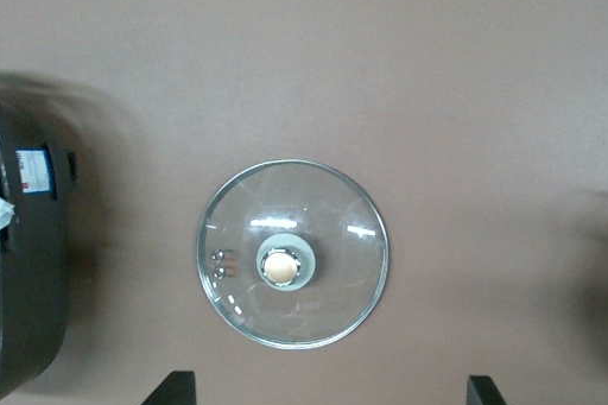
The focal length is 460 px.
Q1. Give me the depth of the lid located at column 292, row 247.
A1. Roughly 53.0 cm.

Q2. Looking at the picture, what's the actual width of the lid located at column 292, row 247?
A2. Roughly 23.9 cm.

